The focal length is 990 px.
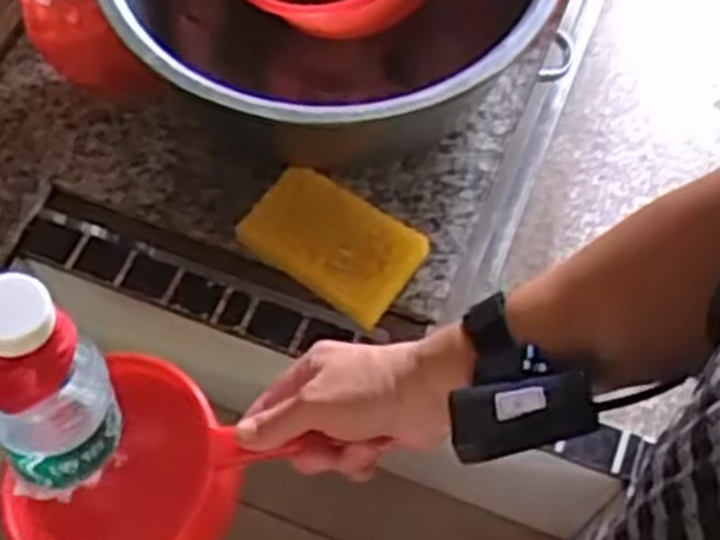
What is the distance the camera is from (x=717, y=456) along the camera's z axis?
277mm

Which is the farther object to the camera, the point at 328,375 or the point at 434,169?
the point at 434,169

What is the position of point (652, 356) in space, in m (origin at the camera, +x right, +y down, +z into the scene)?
(0.147, 0.043, 0.489)

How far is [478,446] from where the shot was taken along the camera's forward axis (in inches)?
18.92

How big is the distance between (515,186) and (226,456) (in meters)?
1.074

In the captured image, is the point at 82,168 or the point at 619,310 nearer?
the point at 619,310

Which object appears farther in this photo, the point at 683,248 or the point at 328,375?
the point at 328,375

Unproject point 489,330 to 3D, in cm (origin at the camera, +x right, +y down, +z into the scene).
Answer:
(6.7, 3.1, 51.2)

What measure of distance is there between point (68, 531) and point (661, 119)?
150.8 centimetres

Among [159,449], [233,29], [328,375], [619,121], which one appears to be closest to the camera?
[328,375]

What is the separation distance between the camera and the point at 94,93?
2.709ft

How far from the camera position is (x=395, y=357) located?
54.6cm

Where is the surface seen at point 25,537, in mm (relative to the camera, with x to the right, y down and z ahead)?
(-203, 163, 609)

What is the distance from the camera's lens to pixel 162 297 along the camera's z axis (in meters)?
0.762

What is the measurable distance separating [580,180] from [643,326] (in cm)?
130.9

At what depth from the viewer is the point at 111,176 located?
31.30 inches

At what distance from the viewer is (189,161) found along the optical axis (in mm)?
810

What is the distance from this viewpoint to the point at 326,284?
2.396 feet

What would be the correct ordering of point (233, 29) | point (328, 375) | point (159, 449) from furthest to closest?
1. point (233, 29)
2. point (159, 449)
3. point (328, 375)

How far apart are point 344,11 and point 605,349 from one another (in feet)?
1.317

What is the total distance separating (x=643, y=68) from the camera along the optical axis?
194.6 centimetres

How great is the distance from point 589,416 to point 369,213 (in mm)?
313

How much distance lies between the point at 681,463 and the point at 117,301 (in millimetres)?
566
